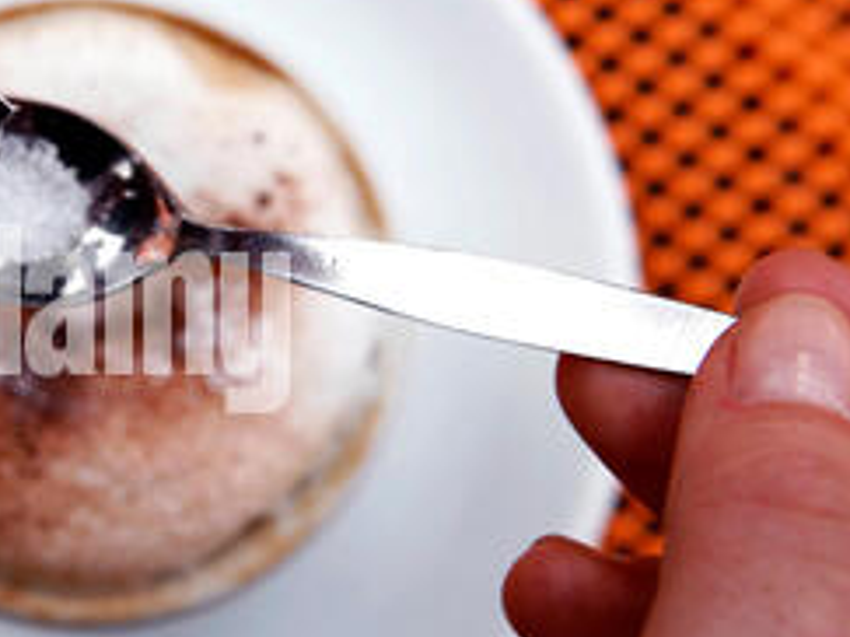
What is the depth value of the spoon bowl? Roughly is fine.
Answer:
292 millimeters
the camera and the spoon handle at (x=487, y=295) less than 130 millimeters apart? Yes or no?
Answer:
No
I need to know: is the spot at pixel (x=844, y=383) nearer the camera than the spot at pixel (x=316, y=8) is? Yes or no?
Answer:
Yes
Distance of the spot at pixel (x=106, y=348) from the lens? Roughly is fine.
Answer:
311 millimeters
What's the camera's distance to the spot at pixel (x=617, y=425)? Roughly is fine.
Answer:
290 millimeters
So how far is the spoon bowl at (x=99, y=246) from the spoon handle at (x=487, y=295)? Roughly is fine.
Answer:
51 millimeters
